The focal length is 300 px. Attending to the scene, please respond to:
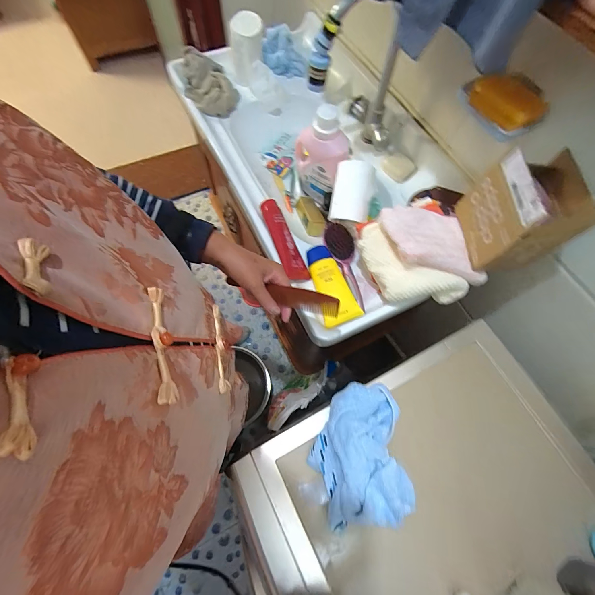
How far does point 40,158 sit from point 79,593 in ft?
0.827

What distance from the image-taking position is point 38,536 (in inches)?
5.10

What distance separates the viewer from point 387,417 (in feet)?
1.598

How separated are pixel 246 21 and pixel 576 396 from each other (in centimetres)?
125.5

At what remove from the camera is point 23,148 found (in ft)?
0.636

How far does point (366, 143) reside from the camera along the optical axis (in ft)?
2.660

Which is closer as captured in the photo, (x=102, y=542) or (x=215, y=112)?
(x=102, y=542)

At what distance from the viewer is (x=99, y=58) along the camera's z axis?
1997 millimetres

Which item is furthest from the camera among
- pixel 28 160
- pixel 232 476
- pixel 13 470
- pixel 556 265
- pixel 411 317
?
pixel 411 317

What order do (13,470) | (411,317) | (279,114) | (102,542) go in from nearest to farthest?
1. (13,470)
2. (102,542)
3. (279,114)
4. (411,317)

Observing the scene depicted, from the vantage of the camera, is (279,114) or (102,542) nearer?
(102,542)

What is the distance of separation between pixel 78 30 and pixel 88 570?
9.432 feet

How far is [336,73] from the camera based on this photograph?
856 mm

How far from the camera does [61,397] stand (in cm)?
14.6

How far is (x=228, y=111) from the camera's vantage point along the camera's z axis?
817 millimetres

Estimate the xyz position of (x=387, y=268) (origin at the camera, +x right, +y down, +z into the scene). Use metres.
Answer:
(0.168, -0.054, 0.564)

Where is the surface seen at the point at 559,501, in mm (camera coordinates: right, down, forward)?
(407, 316, 465)

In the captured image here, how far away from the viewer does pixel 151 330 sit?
0.212 meters

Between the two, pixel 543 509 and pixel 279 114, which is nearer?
pixel 543 509

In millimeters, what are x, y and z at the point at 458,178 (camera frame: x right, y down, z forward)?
(361, -265, 672)

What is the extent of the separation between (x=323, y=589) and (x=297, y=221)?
735 millimetres

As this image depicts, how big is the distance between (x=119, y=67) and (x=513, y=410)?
2.708m

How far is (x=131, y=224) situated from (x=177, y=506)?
8.29 inches
